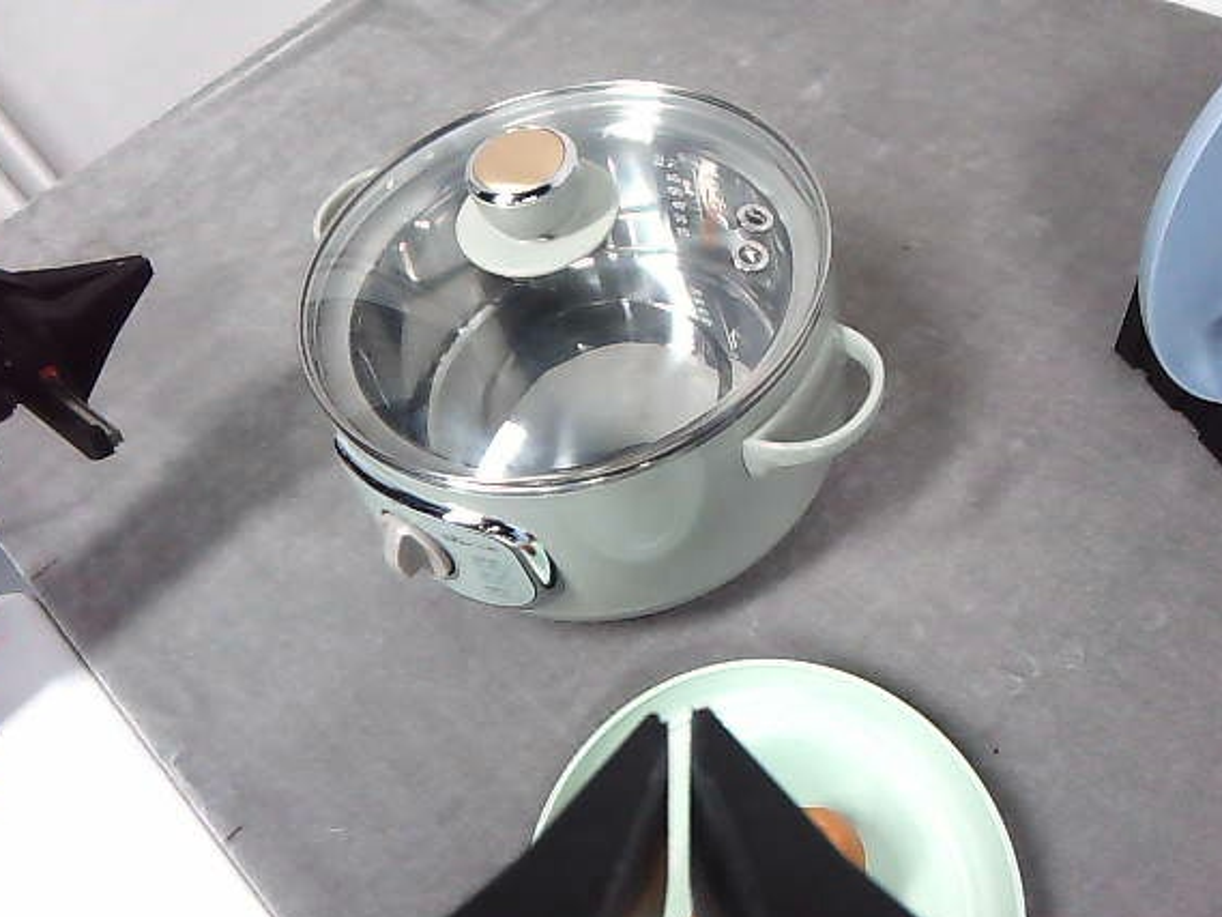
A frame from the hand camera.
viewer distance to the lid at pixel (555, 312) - 21.6 inches
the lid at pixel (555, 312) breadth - 9.4 inches
